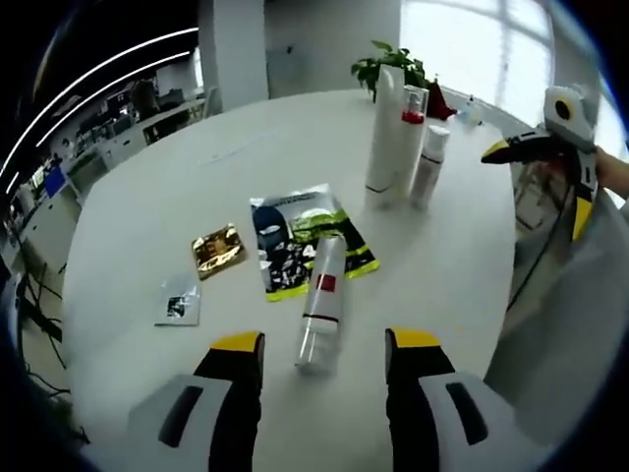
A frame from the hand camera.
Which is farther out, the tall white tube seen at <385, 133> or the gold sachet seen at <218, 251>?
The gold sachet
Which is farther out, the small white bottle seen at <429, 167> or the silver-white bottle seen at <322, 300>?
The small white bottle
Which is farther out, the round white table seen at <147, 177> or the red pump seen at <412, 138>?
The round white table
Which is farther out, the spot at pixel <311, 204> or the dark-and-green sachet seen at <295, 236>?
The spot at pixel <311, 204>
